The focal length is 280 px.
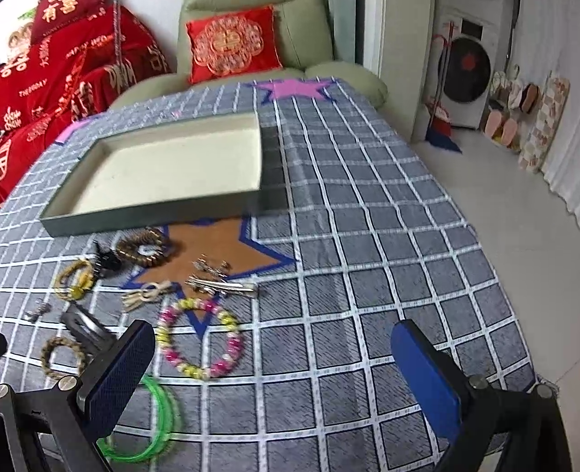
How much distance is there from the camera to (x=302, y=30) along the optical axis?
1.068m

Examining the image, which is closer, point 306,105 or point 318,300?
point 318,300

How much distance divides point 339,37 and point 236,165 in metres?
1.249

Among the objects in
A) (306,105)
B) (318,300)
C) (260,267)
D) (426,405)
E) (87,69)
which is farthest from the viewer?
(87,69)

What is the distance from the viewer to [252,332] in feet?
0.668

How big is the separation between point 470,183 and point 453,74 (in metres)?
0.737

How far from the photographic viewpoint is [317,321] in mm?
209

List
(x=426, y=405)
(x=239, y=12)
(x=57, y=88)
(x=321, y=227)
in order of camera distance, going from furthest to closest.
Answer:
1. (x=57, y=88)
2. (x=239, y=12)
3. (x=321, y=227)
4. (x=426, y=405)

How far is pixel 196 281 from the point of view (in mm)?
226

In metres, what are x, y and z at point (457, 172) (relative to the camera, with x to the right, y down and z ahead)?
(0.956, -0.362, 1.362)

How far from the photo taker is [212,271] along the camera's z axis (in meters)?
0.240

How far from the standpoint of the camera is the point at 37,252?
0.835 ft

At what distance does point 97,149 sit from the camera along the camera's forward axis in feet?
1.260

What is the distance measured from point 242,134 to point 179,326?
1.021ft

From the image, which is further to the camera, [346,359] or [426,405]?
[346,359]

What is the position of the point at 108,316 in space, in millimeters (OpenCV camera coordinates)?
(-162, 72, 206)

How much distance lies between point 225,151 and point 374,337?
12.16 inches

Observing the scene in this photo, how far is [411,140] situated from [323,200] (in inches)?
59.28

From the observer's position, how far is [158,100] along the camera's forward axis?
58.6cm

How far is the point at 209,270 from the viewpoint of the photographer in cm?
24.0

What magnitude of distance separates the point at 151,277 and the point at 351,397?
0.655 feet

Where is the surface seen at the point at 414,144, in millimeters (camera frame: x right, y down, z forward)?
(768, -560, 1534)

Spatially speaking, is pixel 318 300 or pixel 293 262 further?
pixel 293 262
